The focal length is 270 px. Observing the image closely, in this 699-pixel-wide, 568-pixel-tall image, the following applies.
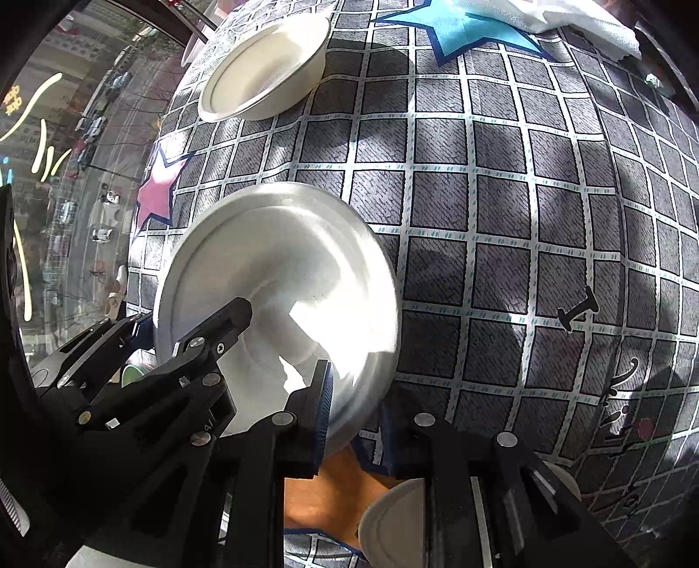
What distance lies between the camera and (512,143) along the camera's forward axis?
0.476ft

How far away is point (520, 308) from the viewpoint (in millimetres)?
149

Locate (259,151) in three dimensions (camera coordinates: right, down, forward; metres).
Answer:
(-0.082, -0.135, 0.215)

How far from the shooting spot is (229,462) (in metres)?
0.060

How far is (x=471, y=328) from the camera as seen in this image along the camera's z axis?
160 mm

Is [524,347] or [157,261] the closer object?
[524,347]

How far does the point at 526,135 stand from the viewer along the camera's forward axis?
14.0 cm

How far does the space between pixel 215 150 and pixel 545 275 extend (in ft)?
1.055

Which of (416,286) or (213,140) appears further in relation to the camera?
(213,140)

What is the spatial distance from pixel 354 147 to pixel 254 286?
0.128 meters

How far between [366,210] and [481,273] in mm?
89

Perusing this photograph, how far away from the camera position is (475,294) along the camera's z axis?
16.0 cm

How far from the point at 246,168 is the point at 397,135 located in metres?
0.139

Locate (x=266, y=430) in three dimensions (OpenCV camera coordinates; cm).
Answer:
(-2.4, 3.9, 7.0)

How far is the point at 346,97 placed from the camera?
186mm

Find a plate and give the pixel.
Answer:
(395, 520)

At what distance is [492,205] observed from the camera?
154mm
